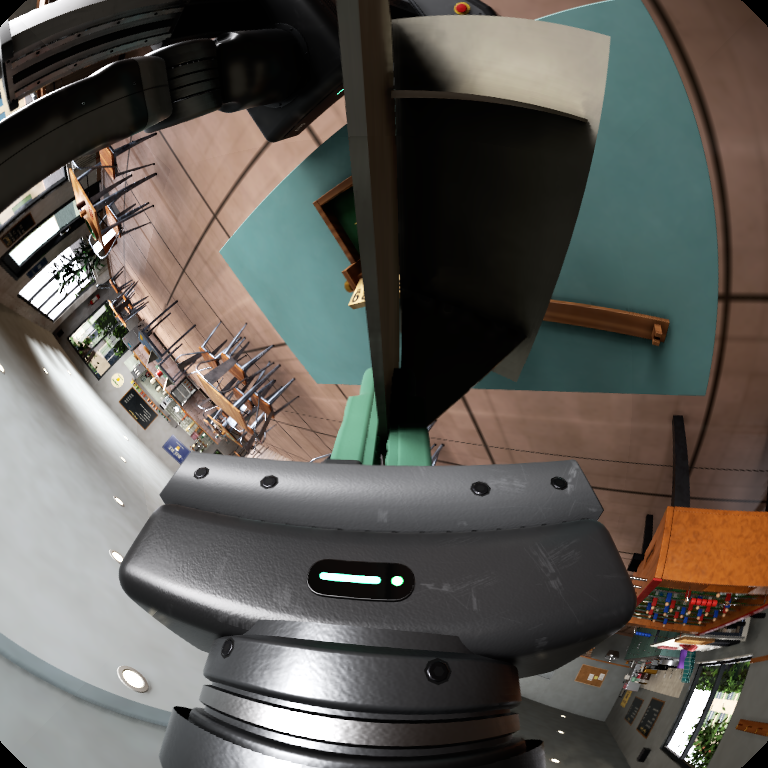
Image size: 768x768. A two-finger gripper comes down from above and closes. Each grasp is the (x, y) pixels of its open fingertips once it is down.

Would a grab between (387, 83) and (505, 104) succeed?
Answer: Yes

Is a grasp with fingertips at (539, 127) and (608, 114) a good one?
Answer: No

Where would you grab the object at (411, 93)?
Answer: [[443, 121], [456, 70]]

